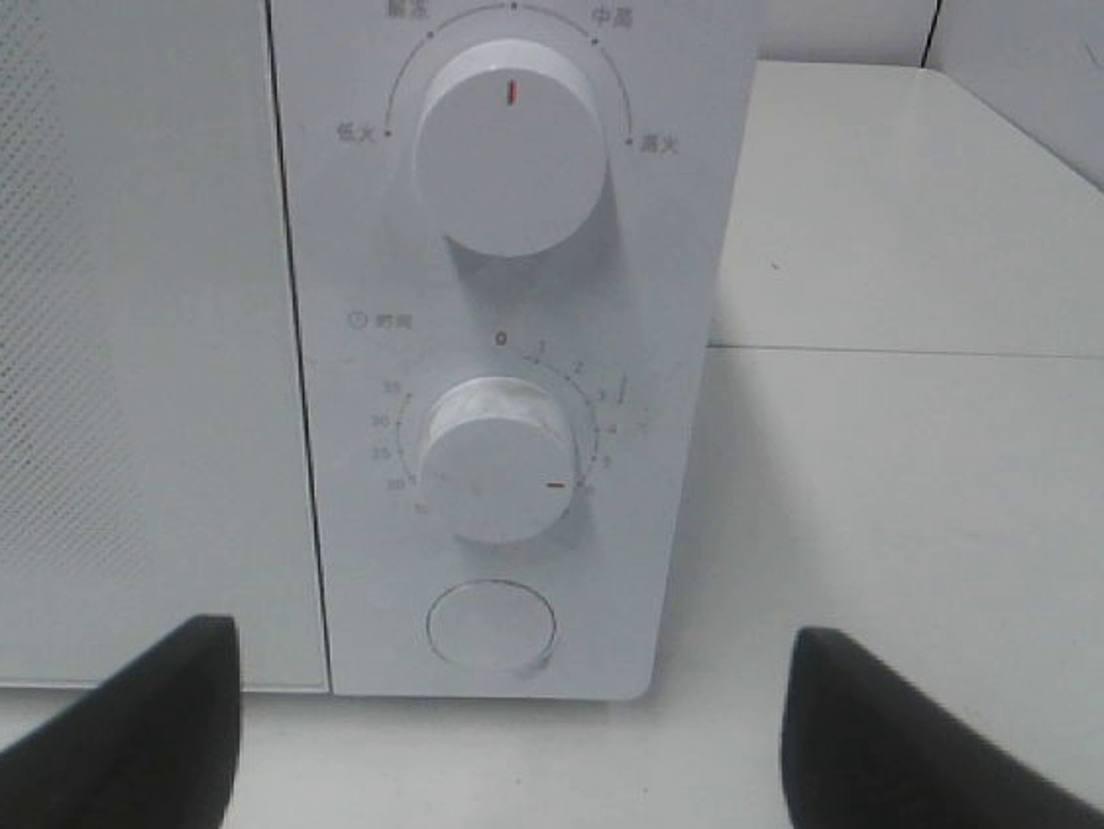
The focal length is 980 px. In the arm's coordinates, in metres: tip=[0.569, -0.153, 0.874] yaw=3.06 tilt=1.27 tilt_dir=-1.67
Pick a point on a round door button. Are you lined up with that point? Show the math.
Round door button: at (494, 627)
Spot straight below the gripper: below the picture
Offset right in the picture ≈ 0.000 m
Offset up in the picture ≈ 0.105 m
Picture right, in the arm's axes = (cos(yaw), sin(yaw)) = (cos(3.06), sin(3.06)) = (-0.997, 0.082)
Picture up, in the arm's axes = (-sin(yaw), cos(yaw)) = (-0.082, -0.997)
Move = offset right × picture right + offset up × picture up = 0.000 × (-0.997, 0.082) + 0.105 × (-0.082, -0.997) = (-0.009, -0.105) m
New position = tip + move = (0.569, -0.153) + (-0.009, -0.105) = (0.560, -0.258) m
Distance to move = √((-0.009)² + (-0.105)²) = 0.105 m
Lined up (within 0.02 m)? 0.105 ≥ 0.02, so no
